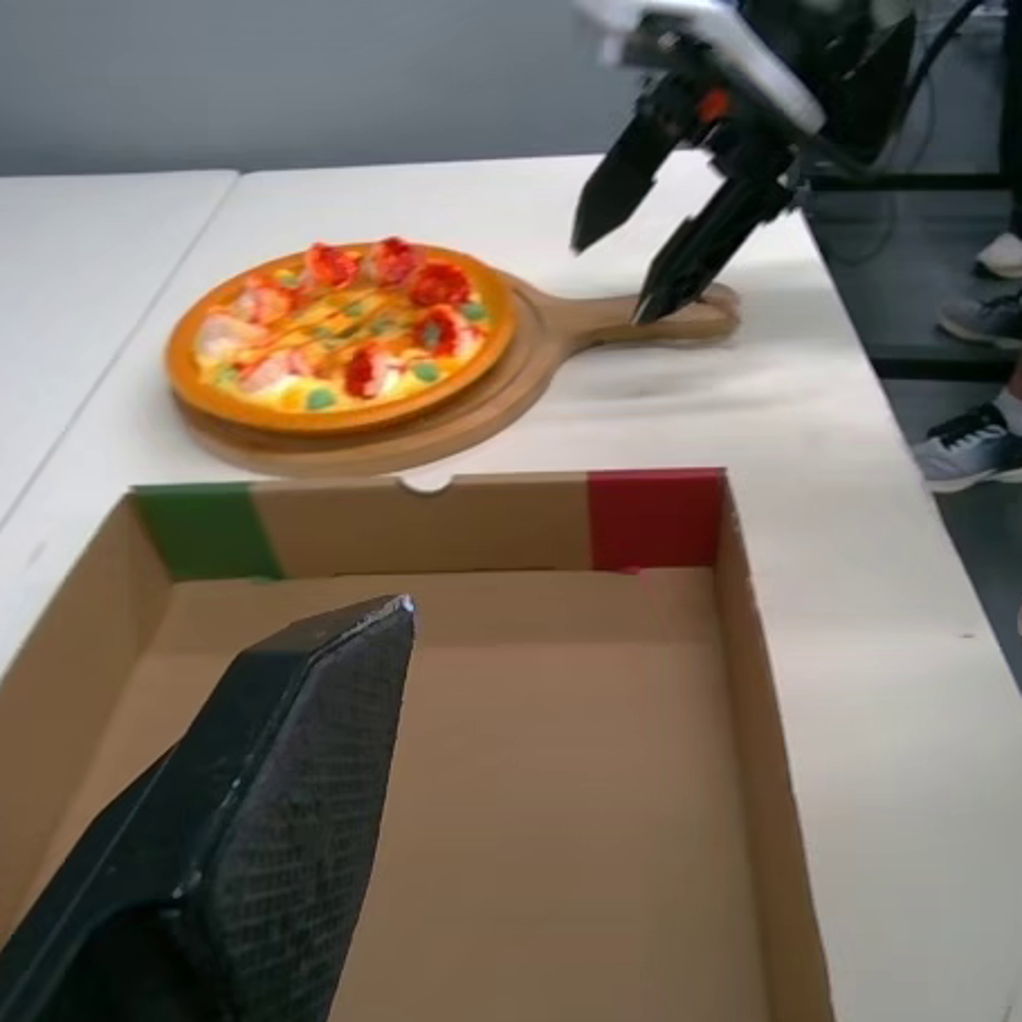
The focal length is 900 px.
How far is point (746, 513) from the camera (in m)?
0.37
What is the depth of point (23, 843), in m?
0.25
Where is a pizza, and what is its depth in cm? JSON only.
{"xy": [333, 338], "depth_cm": 42.3}
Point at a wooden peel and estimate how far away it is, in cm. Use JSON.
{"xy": [558, 326], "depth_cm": 46.0}
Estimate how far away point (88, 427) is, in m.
0.42
